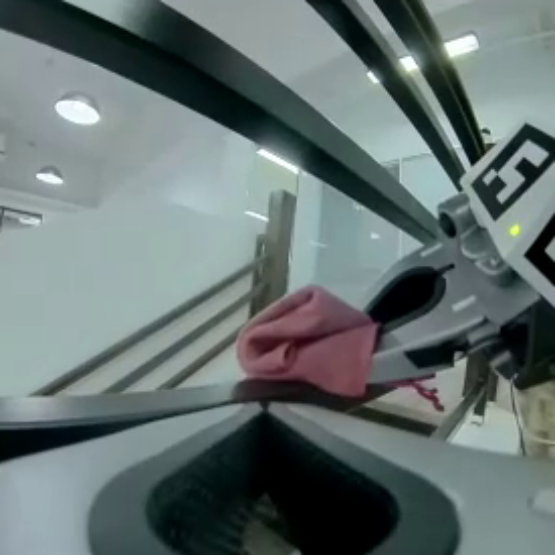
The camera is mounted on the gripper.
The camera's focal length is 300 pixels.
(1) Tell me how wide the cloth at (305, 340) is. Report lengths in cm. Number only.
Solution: 6.0
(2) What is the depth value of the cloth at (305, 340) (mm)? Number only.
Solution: 184
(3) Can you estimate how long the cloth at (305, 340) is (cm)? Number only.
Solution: 8.4
